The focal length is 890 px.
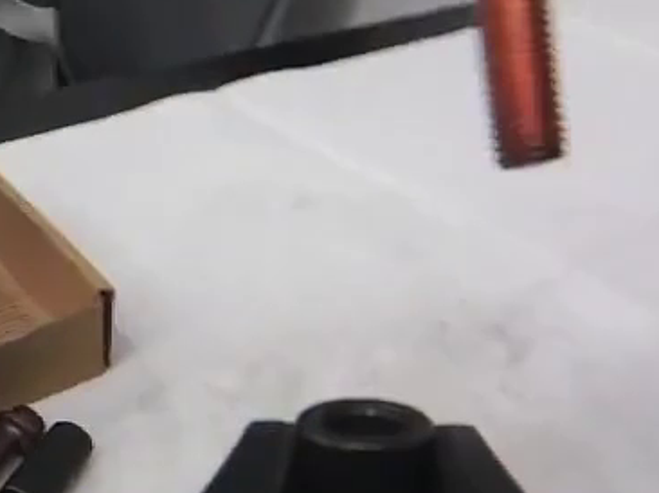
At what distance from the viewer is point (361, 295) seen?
42.9 cm

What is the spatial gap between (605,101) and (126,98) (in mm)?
351

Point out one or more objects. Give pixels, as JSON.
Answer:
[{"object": "copper bolt", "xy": [512, 27]}]

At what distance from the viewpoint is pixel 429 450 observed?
106 millimetres

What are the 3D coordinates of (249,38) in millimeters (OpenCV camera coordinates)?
(-85, -222, 952)

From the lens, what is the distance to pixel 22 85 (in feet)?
5.854

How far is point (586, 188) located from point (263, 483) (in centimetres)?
48.2

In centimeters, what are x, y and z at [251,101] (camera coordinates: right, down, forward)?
(-5.4, -10.0, 61.7)

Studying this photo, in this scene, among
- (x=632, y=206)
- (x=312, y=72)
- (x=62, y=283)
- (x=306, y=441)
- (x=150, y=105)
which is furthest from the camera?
(x=312, y=72)

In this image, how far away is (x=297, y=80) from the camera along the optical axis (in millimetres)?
659

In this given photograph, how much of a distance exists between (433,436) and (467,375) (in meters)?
0.279

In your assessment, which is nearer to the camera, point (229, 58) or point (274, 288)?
point (274, 288)

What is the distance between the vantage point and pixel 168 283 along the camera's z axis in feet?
1.401

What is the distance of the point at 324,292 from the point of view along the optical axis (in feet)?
1.406

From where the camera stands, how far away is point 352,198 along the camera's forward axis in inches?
20.08

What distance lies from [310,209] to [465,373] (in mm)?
153

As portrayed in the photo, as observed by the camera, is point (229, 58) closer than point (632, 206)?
No

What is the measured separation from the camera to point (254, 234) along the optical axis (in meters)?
0.470
